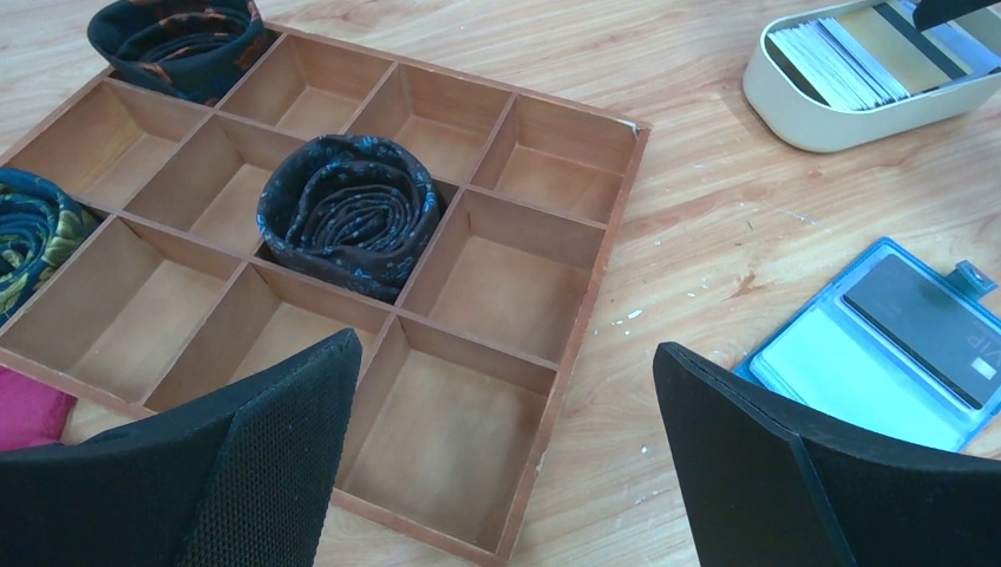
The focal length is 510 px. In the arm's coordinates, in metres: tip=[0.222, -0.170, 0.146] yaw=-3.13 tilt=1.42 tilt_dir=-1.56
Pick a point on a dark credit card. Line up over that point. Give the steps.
Dark credit card: at (898, 300)
Spot straight below the gripper: (507, 454)
Offset right in the picture: about 0.228 m
Offset up in the picture: about 0.090 m
Picture right, in the arm's axes = (cos(yaw), sin(yaw)) = (cos(-3.13), sin(-3.13)) = (-1.000, -0.012)
Picture up, in the arm's axes = (-sin(yaw), cos(yaw)) = (0.012, -1.000)
Move = offset right * picture right + offset up * picture up = 0.228 * (-1.000, -0.012) + 0.090 * (0.012, -1.000) = (-0.227, -0.093) m
Target = tip + move = (0.222, -0.170) + (-0.227, -0.093) = (-0.005, -0.263) m
Distance to move = sqrt((-0.227)^2 + (-0.093)^2) = 0.245 m
Lined up to begin with (within 0.02 m)? 0.245 >= 0.02, so no
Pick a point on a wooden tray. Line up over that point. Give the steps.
Wooden tray: at (171, 310)
Spot straight below the gripper: (507, 454)
Offset right in the picture: about -0.197 m
Offset up in the picture: about 0.075 m
Picture right, in the arm's axes = (cos(yaw), sin(yaw)) = (cos(-3.13), sin(-3.13)) = (-1.000, -0.012)
Picture up, in the arm's axes = (-sin(yaw), cos(yaw)) = (0.012, -1.000)
Move = offset right * picture right + offset up * picture up = -0.197 * (-1.000, -0.012) + 0.075 * (0.012, -1.000) = (0.198, -0.073) m
Target = tip + move = (0.222, -0.170) + (0.198, -0.073) = (0.420, -0.243) m
Distance to move = sqrt(0.198^2 + (-0.073)^2) = 0.211 m
Lined up to begin with (within 0.02 m)? 0.211 >= 0.02, so no
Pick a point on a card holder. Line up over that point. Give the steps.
Card holder: at (884, 354)
Spot straight below the gripper: (507, 454)
Offset right in the picture: about 0.209 m
Offset up in the picture: about 0.056 m
Picture right, in the arm's axes = (cos(yaw), sin(yaw)) = (cos(-3.13), sin(-3.13)) = (-1.000, -0.012)
Picture up, in the arm's axes = (-sin(yaw), cos(yaw)) = (0.012, -1.000)
Move = offset right * picture right + offset up * picture up = 0.209 * (-1.000, -0.012) + 0.056 * (0.012, -1.000) = (-0.208, -0.059) m
Target = tip + move = (0.222, -0.170) + (-0.208, -0.059) = (0.014, -0.229) m
Distance to move = sqrt((-0.208)^2 + (-0.059)^2) = 0.216 m
Lined up to begin with (within 0.02 m)? 0.216 >= 0.02, so no
